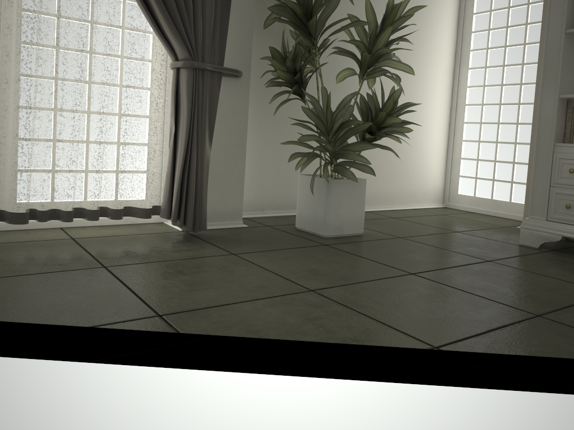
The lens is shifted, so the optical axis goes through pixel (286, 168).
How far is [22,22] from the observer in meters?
2.28

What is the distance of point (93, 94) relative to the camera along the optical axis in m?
2.55

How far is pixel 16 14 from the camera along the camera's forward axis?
2.28m

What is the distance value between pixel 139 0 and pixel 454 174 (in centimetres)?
341

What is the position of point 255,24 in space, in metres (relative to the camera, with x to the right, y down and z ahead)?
(-0.22, -1.00, 3.45)

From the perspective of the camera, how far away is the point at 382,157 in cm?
429

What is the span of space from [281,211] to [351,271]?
1.52m

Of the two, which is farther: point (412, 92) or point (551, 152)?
point (412, 92)

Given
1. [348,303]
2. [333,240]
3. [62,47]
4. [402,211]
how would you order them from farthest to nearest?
1. [402,211]
2. [333,240]
3. [62,47]
4. [348,303]

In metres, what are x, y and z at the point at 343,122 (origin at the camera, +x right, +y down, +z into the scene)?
(0.32, -0.26, 2.82)

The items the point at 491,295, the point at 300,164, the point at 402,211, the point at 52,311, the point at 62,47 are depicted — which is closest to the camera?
the point at 52,311

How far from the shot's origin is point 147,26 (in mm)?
2690

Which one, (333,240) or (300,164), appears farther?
(300,164)

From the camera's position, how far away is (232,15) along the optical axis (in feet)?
9.86

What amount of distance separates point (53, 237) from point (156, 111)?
83cm

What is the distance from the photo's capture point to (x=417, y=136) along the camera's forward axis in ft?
14.9

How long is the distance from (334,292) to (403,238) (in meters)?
1.30

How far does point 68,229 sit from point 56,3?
120 cm

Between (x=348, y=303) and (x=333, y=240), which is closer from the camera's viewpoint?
(x=348, y=303)

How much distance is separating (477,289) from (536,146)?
4.70 ft

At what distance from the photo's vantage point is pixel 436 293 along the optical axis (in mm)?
1982

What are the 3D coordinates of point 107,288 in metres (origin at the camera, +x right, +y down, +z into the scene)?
(-0.65, 0.44, 1.79)

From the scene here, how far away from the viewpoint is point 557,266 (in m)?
2.59
